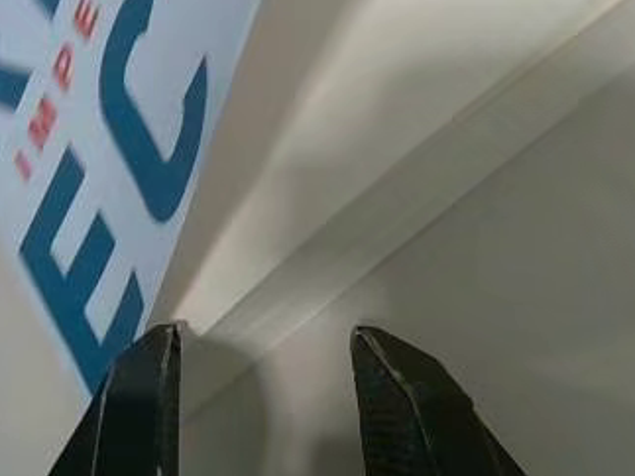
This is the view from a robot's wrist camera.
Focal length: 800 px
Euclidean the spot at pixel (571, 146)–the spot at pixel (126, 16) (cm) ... 6.4
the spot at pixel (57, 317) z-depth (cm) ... 11.9
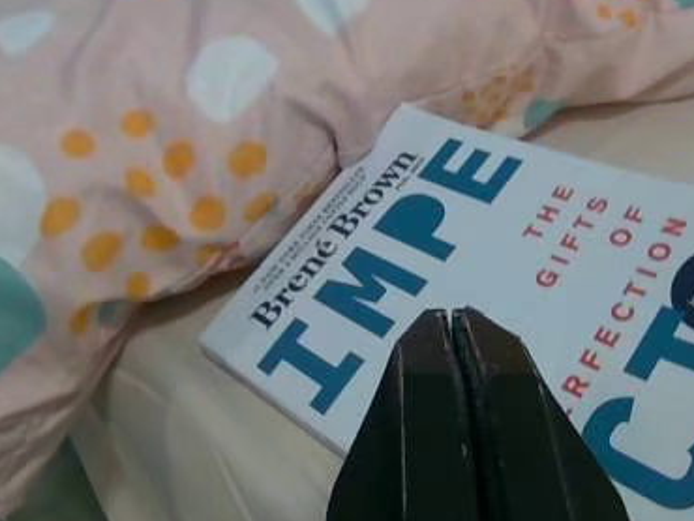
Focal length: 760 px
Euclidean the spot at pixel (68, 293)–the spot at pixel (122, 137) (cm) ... 6.3
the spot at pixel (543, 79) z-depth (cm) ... 39.5
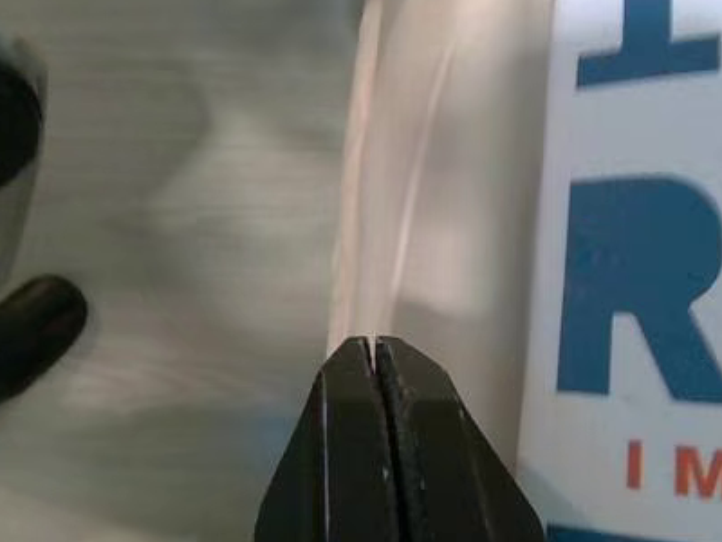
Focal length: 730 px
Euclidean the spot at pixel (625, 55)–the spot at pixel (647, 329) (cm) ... 5.1
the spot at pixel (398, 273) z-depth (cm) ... 13.5
